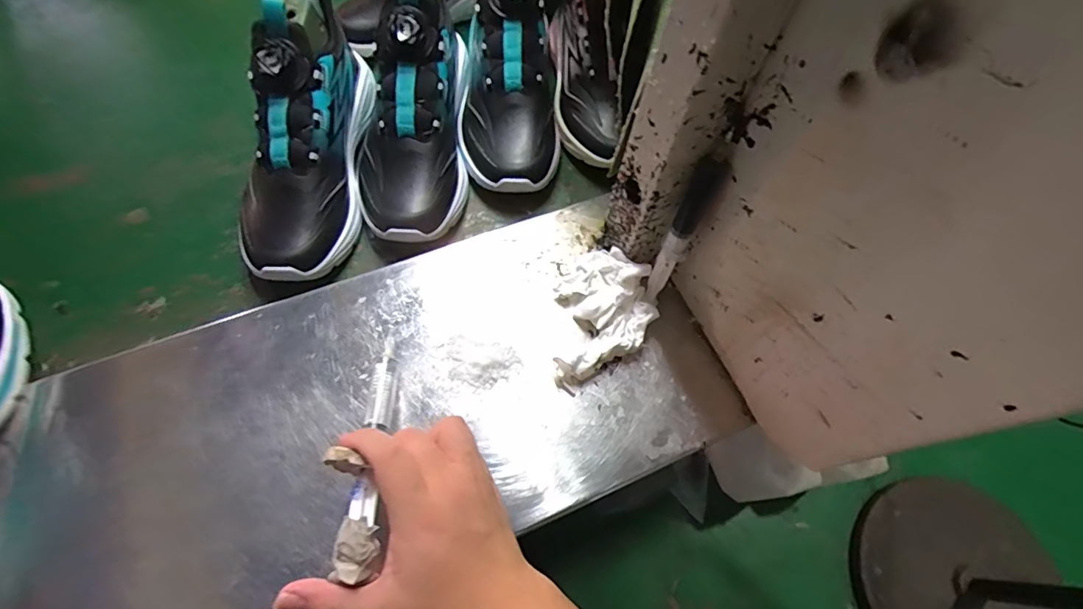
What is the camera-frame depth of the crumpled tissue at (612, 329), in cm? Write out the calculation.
Edges: (574, 259), (573, 394)
Real span parallel to the image plane ~ 10.6 cm
Span in pixels = sqrt((574 - 573)**2 + (394 - 259)**2) = 135 px
Focal length ~ 490 px
Depth = focal length * real span / span in pixels = 490 * 10.6 / 135 = 38.5 cm
